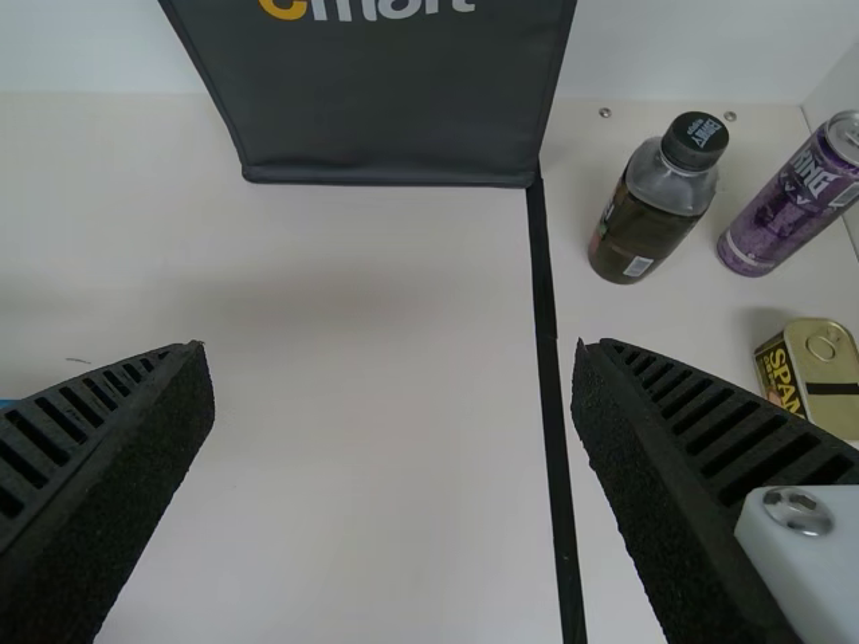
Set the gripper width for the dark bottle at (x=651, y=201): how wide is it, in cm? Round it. The dark bottle at (x=651, y=201): about 7 cm.
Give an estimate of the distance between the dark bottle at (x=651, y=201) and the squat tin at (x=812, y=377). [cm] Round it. It comes to 19 cm.
